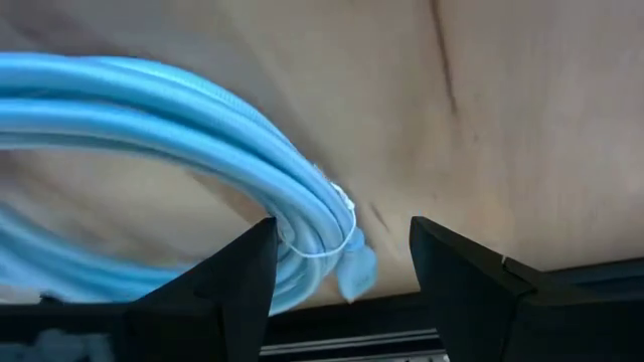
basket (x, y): Basket not found
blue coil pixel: (172, 151)
